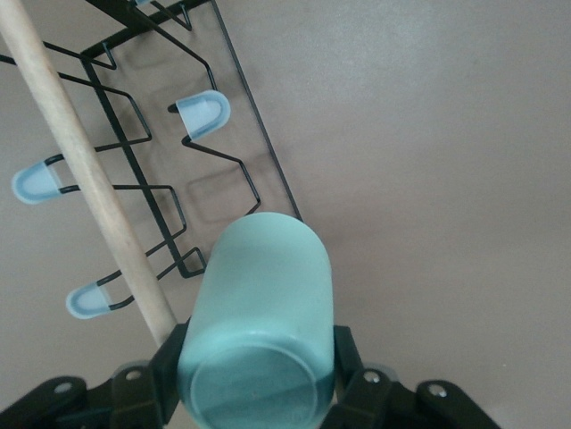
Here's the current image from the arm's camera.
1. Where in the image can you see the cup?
x=259, y=313
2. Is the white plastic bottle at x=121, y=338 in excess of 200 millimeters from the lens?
Not in frame
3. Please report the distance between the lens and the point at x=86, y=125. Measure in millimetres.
About 330 millimeters
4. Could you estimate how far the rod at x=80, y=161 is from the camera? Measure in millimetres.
About 152 millimeters
